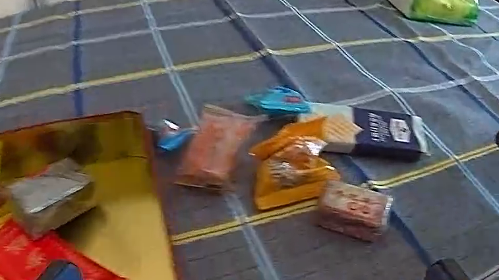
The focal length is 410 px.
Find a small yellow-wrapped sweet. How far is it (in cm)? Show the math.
Pixel: (291, 174)
Edge pixels: (255, 178), (325, 161)
Size in the image = sqrt((325 - 255)**2 + (178 - 161)**2) = 72 px
Actual size ~ 5.6 cm
Depth = focal length * actual size / size in the image = 410 * 5.6 / 72 = 31.9 cm
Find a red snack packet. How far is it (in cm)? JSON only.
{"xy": [13, 257], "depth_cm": 22.8}
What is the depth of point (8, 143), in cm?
27.2
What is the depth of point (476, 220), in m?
0.290
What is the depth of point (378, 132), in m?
0.342
